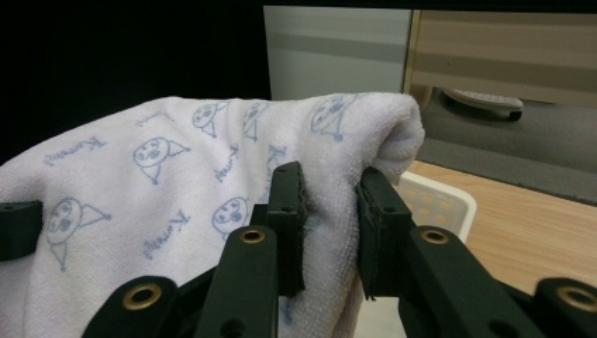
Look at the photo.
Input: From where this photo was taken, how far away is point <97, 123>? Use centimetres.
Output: 17.1 centimetres
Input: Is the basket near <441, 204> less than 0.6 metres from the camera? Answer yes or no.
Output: Yes
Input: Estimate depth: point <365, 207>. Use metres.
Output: 0.087 metres
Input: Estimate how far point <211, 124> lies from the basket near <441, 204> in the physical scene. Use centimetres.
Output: 20.3 centimetres
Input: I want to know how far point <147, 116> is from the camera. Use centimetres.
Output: 18.2 centimetres
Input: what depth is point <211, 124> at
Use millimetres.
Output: 177 millimetres
